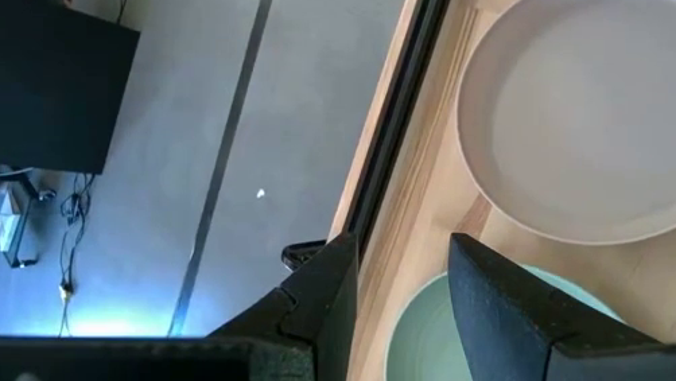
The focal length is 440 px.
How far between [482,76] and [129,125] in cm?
246.9

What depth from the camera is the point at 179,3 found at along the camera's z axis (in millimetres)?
2182

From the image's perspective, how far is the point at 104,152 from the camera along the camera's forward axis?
2575mm

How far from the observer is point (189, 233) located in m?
2.077

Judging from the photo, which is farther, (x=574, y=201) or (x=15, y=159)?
(x=15, y=159)

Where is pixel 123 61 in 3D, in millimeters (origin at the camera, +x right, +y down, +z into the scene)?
(-1177, -713, 2455)

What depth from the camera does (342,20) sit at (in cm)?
151.9

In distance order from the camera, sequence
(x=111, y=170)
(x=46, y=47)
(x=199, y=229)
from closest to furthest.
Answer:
(x=199, y=229) → (x=46, y=47) → (x=111, y=170)

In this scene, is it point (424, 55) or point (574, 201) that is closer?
point (574, 201)

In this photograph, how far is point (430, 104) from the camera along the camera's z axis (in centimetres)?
36.8

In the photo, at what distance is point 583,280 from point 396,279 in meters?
0.152

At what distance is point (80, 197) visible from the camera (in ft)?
9.160

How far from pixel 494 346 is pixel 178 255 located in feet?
7.256

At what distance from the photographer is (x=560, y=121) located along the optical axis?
30.2 cm

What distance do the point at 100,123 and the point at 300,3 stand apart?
58.55 inches

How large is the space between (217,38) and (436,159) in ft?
6.094

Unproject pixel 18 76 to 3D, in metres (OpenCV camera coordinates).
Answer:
(-1.547, -0.557, 2.197)

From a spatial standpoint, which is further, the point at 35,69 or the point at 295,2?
the point at 35,69

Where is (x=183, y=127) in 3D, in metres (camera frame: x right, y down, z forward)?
(-0.730, -0.303, 2.124)

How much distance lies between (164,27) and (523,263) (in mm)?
2370

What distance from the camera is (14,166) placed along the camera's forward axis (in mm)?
2330

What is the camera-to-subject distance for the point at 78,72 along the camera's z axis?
2345 millimetres

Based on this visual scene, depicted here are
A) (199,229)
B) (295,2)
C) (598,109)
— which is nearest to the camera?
(598,109)
